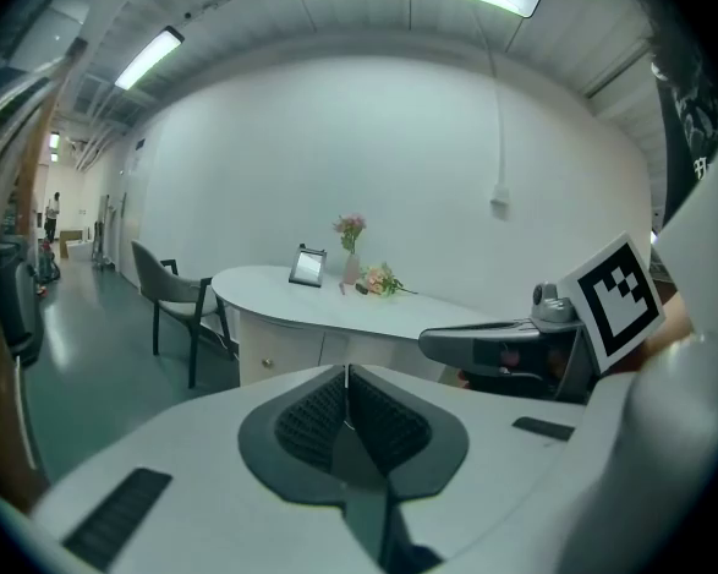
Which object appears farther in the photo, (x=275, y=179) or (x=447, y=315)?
(x=275, y=179)

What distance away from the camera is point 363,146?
2.751ft

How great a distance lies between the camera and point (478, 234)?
0.85 metres

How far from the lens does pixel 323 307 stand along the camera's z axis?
0.47 m

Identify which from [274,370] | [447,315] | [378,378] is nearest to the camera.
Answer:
[378,378]

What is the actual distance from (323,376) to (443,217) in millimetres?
972

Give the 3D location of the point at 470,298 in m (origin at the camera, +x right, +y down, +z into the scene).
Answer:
(0.591, 0.063, 0.915)

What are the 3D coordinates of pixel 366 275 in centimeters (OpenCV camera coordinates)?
(3.2, -4.7, 79.0)

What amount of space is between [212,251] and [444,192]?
153.3cm

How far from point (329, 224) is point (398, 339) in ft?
2.42

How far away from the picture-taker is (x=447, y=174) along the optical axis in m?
0.81

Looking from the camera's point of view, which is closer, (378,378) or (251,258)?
(378,378)

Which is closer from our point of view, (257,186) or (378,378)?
(378,378)

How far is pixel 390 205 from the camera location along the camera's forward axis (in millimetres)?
884

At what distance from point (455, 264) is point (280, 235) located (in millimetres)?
973

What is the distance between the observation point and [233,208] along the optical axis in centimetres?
100.7

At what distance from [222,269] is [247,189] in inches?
23.02

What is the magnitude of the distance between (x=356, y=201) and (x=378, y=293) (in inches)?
19.97

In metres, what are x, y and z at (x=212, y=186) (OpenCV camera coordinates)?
(-1.060, -0.724, 1.003)

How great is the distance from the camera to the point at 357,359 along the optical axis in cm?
105.8

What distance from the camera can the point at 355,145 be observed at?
33.16 inches

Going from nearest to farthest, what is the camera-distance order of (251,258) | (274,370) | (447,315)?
1. (274,370)
2. (447,315)
3. (251,258)

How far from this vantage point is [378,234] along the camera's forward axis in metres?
0.92
